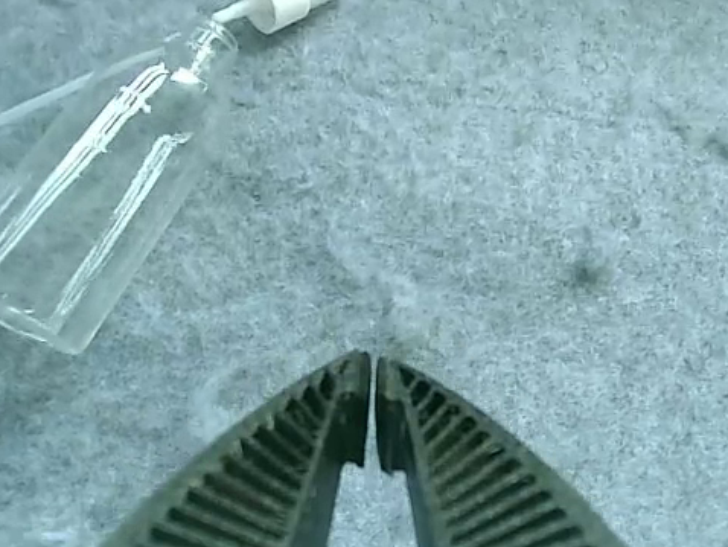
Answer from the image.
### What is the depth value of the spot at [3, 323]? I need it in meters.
0.212 meters.

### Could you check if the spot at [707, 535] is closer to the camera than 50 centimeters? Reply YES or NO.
YES.

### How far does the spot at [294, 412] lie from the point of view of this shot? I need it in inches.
4.4 inches.

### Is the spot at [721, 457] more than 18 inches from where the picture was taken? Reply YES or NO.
NO.

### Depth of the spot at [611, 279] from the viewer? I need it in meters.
0.275 meters.

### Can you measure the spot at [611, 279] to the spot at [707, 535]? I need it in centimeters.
10.3 centimeters.

